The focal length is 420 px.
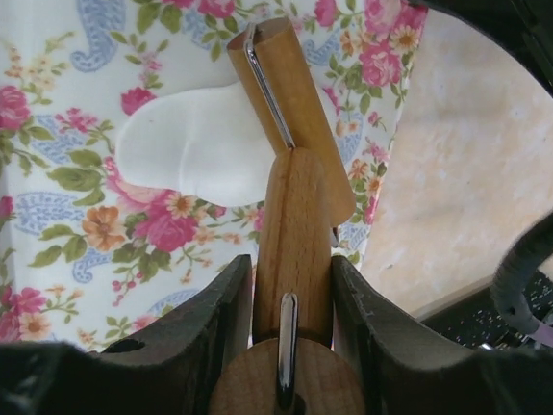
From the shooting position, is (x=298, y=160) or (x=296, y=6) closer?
(x=298, y=160)

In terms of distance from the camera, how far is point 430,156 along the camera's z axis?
0.30 m

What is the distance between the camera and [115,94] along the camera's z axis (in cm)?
19.4

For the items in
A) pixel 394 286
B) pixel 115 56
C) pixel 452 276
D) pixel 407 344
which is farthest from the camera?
pixel 452 276

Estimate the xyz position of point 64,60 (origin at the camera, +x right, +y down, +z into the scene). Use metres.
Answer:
(-0.090, -0.063, 0.181)

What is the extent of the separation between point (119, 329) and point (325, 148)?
16.4 cm

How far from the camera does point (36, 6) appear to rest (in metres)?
0.17

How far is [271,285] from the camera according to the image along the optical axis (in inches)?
4.26

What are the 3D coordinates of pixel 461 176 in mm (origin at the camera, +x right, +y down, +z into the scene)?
(147, -24, 321)

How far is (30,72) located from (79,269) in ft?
0.33

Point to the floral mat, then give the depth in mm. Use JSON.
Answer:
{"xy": [39, 162], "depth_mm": 194}

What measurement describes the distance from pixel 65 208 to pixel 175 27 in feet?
0.33

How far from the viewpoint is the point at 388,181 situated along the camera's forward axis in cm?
28.7

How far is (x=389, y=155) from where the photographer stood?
25.9 cm

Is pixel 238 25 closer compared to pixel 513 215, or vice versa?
pixel 238 25

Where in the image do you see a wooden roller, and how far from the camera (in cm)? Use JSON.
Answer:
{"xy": [289, 106], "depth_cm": 17.0}

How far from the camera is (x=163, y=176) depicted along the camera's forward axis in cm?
21.8

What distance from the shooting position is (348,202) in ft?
0.66

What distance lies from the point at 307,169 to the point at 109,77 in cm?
10.2
